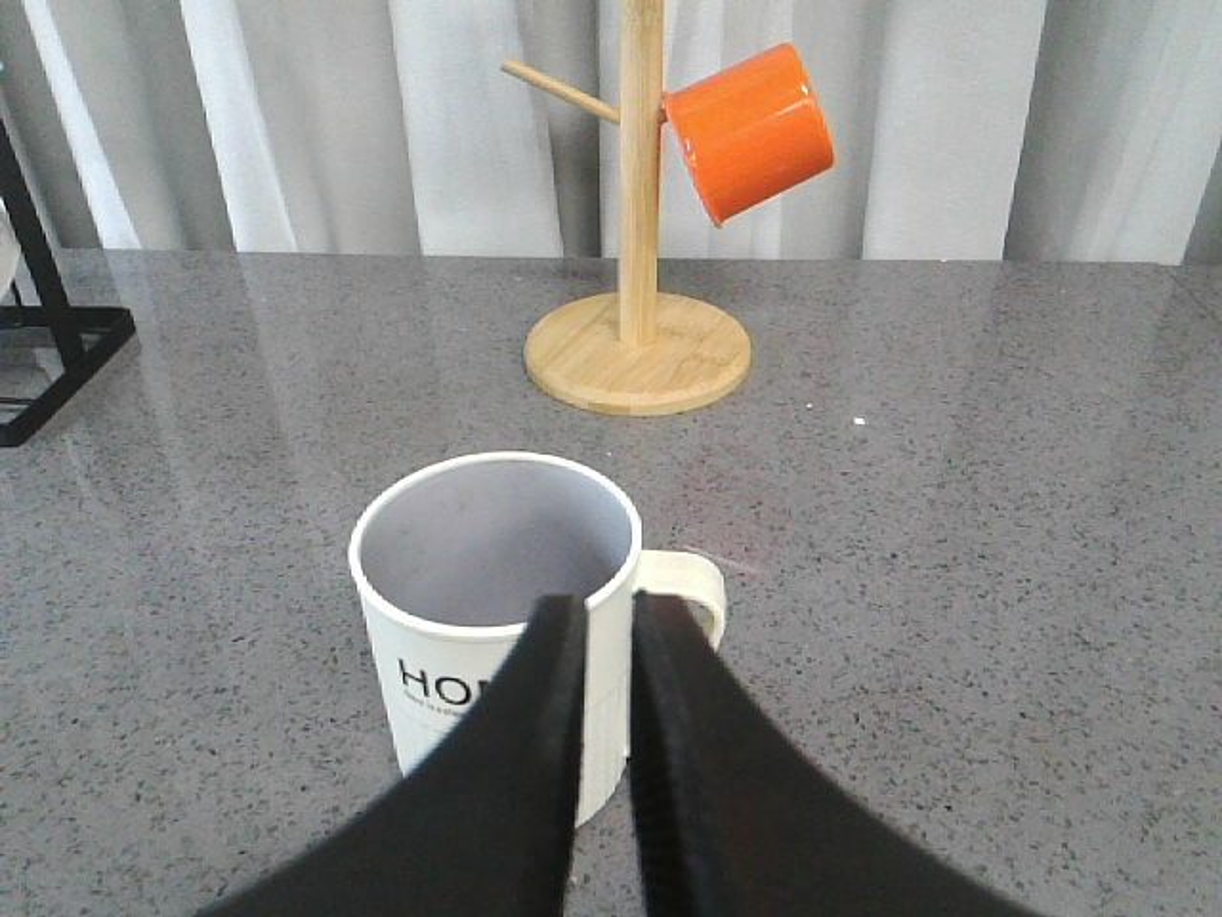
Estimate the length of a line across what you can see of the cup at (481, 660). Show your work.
Physical span ≈ 11.0 cm
Edges: (402, 772), (610, 481)
Span in the image = √((610 − 402)² + (772 − 481)²) = 358 px
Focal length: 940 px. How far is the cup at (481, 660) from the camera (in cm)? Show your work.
Depth = focal length × physical span / span in the image = 940 × 11.0 / 358 = 28.9 cm
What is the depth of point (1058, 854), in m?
0.29
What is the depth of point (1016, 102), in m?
0.58
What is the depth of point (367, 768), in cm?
32.0
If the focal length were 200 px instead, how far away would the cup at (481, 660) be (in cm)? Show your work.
Depth = focal length × physical span / span in the image = 200 × 11.0 / 358 = 6.1 cm
